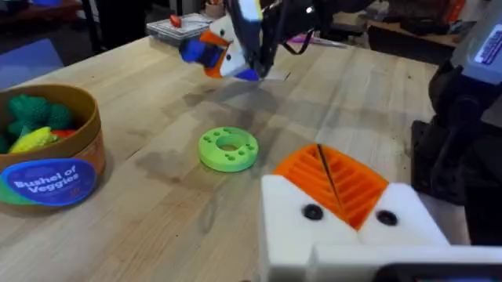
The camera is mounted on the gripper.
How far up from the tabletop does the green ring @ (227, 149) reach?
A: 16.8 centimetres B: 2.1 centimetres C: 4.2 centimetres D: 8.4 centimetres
B
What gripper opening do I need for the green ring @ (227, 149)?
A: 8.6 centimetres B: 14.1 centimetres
A
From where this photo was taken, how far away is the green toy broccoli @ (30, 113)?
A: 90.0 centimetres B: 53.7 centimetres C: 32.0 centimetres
C
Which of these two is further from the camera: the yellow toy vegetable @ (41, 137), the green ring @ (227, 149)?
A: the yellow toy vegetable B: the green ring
B
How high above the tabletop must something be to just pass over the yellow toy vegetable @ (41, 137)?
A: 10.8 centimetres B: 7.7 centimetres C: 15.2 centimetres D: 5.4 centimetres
A
